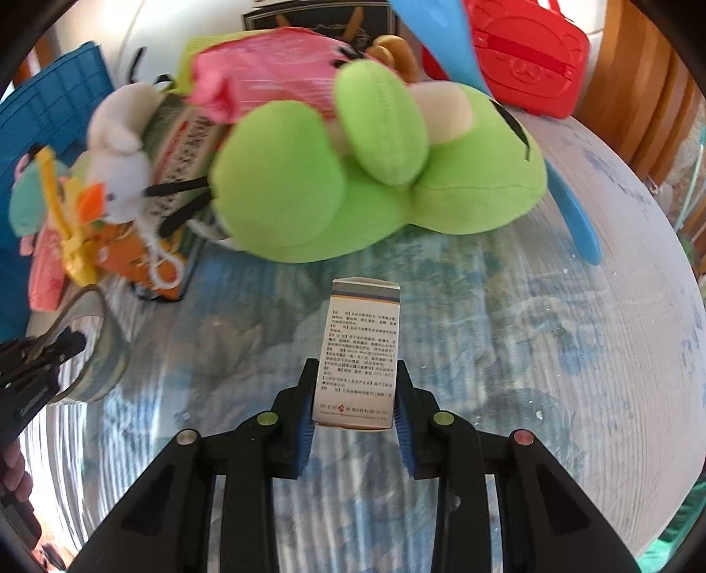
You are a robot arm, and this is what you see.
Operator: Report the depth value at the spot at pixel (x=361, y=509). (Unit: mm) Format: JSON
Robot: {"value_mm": 129}
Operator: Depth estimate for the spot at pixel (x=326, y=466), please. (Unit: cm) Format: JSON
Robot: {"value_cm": 14.5}
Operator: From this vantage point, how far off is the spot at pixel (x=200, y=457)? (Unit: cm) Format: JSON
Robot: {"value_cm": 5.8}
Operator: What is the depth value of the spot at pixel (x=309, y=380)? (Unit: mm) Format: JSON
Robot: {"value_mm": 98}
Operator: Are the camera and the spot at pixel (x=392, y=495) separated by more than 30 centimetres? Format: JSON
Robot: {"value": false}
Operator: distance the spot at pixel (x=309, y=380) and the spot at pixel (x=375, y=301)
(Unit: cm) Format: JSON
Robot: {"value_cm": 4.1}
